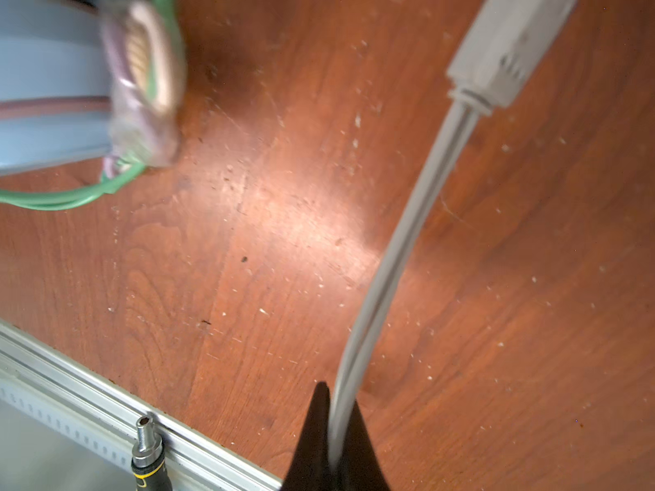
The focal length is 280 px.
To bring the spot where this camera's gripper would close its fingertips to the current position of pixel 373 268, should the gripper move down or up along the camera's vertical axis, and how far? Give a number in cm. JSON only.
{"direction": "up", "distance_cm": 3.8}

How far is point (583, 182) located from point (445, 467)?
0.598ft

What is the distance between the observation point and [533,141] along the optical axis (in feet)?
0.320

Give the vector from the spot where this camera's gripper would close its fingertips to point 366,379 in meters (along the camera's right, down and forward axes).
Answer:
(0.023, 0.027, 0.073)

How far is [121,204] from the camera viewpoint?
0.159m

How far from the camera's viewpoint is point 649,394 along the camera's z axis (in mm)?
127

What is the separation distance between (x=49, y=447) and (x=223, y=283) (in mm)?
358

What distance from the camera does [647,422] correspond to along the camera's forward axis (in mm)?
134

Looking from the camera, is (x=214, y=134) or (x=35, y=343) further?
(x=35, y=343)

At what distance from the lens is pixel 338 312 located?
15.2 cm

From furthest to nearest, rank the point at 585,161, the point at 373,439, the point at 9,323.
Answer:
the point at 9,323
the point at 585,161
the point at 373,439

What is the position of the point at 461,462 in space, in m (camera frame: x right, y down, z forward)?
(0.087, 0.131, 0.179)

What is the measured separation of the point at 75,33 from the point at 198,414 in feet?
0.815

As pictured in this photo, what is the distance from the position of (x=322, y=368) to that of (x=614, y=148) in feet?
0.545

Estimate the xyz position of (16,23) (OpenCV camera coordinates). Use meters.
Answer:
(-0.072, -0.048, 0.064)

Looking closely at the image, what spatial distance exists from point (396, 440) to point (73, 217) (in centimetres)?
24.6

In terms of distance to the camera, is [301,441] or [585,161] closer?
[301,441]

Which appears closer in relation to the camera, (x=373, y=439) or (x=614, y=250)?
(x=373, y=439)

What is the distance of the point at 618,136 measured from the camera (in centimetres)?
9.1

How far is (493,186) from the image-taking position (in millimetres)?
107

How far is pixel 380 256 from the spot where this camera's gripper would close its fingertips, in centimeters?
6.2

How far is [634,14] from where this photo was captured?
0.258ft

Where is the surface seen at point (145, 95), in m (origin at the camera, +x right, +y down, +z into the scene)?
(-0.040, -0.031, 0.060)

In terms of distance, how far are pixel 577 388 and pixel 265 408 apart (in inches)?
7.48

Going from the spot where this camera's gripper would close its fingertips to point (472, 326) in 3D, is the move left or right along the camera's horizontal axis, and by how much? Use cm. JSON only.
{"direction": "right", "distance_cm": 7.1}

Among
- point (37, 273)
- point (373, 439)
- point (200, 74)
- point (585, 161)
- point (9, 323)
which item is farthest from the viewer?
point (9, 323)

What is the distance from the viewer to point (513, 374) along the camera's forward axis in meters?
0.141
